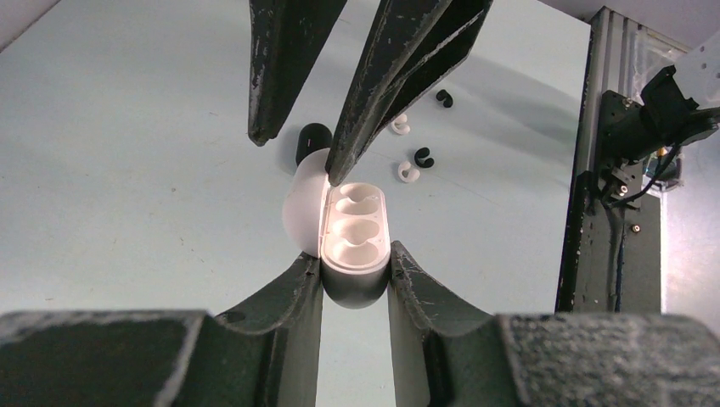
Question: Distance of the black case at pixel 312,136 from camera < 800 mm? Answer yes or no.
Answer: Yes.

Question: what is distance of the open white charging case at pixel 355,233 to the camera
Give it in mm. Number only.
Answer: 124

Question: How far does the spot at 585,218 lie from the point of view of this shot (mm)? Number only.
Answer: 485

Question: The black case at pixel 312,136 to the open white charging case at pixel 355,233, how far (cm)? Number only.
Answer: 32

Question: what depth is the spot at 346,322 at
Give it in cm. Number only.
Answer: 38

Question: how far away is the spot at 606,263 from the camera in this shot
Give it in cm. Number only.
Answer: 47

